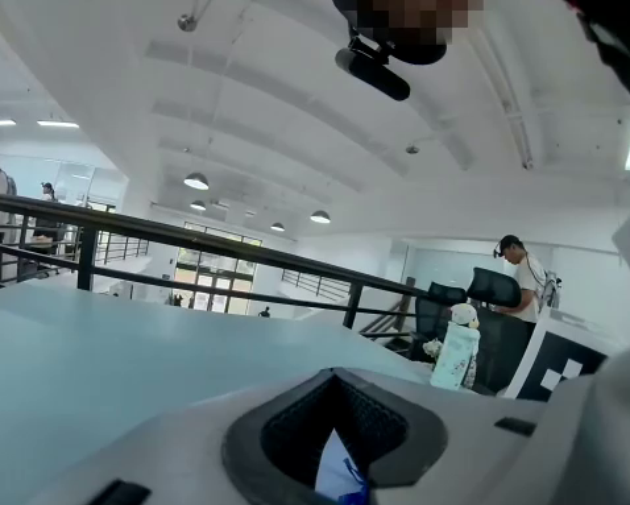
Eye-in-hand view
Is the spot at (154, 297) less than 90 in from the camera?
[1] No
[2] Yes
[1]
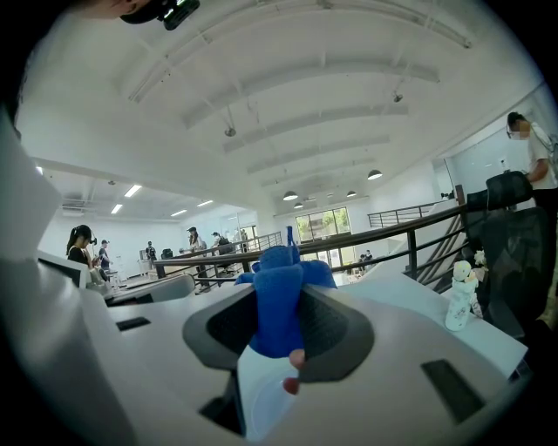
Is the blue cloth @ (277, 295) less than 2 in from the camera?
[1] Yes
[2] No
[2]
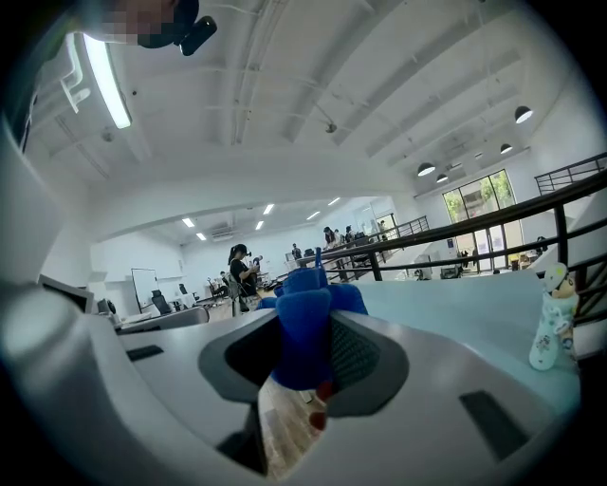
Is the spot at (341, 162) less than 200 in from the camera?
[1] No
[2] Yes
[2]
